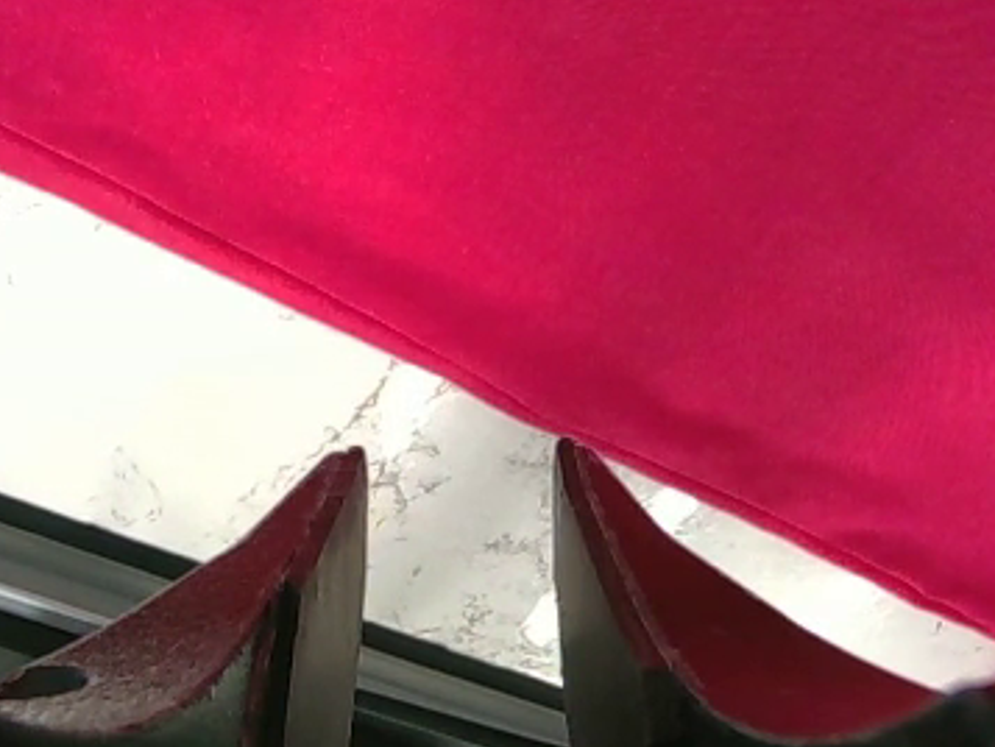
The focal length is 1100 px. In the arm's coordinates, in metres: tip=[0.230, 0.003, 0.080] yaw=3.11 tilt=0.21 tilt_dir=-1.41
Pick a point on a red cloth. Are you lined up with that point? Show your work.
Red cloth: pixel (795, 73)
Going straight down, the gripper lands at: (474, 196)
Error right in the picture ≈ 0.055 m
Error up in the picture ≈ 0.027 m
Picture right, in the arm's axes = (cos(yaw), sin(yaw)) = (cos(3.11), sin(3.11)) = (-1.000, 0.032)
Picture up, in the arm's axes = (-sin(yaw), cos(yaw)) = (-0.032, -1.000)
Move = error right × picture right + error up × picture up = 0.055 × (-1.000, 0.032) + 0.027 × (-0.032, -1.000) = (-0.056, -0.025) m
Goal = tip + move = (0.230, 0.003) + (-0.056, -0.025) = (0.174, -0.022) m
Length of the move = √((-0.056)² + (-0.025)²) = 0.061 m
Lined up (within 0.02 m)? 0.061 ≥ 0.02, so no
